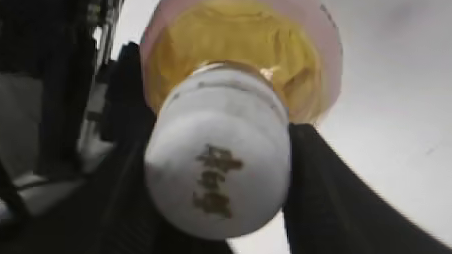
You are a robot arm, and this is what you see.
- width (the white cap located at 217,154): 1.1 inches
